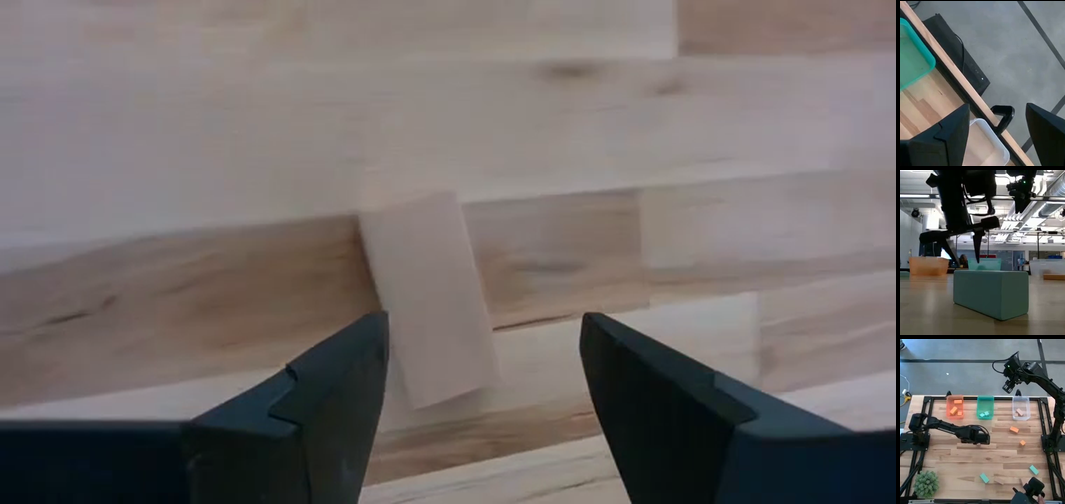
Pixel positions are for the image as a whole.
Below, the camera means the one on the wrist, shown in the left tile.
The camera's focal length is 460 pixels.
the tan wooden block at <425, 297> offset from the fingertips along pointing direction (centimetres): 2.9
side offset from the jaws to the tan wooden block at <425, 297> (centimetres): left 1.8
